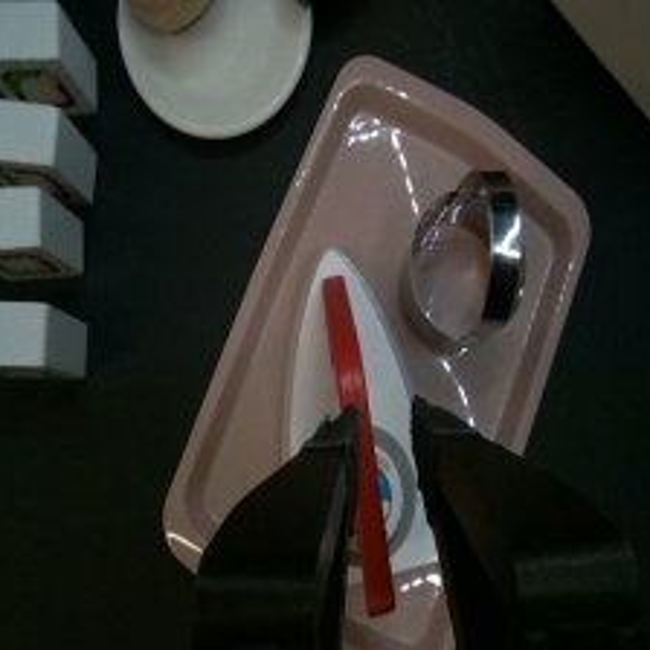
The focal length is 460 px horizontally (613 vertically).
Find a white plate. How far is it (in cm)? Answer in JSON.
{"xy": [224, 73], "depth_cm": 24.3}
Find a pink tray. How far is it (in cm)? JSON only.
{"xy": [268, 364], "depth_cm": 23.0}
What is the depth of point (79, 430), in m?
0.221
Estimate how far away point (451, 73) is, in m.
0.261
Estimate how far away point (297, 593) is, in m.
0.070
